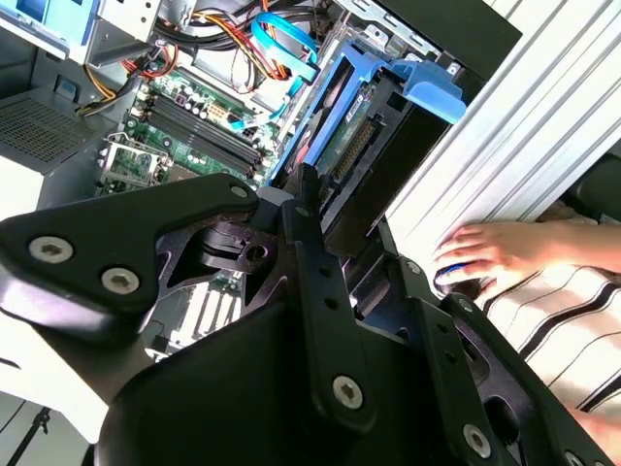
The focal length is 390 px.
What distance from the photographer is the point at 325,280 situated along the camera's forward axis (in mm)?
90

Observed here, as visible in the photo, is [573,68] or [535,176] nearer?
[573,68]

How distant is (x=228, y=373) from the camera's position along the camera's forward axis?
6.6 cm

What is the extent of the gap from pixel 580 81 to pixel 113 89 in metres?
0.513

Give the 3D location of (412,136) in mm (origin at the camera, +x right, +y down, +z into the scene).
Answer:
(33, -30, 121)

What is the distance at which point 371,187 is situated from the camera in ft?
0.426

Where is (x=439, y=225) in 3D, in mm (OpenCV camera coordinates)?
(180, -7, 533)

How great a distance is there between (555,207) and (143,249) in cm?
59.1

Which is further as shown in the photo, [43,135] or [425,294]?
[43,135]

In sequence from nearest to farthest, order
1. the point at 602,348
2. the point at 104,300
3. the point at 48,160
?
the point at 104,300
the point at 48,160
the point at 602,348

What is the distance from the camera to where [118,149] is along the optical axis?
451 millimetres

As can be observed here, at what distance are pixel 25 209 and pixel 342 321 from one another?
0.363 meters

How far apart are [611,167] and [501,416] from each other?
0.572 meters

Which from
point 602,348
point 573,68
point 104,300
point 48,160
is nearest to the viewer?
point 104,300

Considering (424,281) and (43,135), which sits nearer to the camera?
(424,281)

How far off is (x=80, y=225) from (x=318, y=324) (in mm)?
50

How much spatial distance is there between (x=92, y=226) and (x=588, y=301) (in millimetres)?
651

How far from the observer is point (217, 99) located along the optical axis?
1.391 ft

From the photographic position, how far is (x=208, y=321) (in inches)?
19.54

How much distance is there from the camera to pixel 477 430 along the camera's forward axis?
2.80 inches

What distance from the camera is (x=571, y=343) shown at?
21.68 inches

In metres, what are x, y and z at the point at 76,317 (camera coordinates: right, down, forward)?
(-0.038, 0.014, 0.063)

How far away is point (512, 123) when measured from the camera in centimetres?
45.9
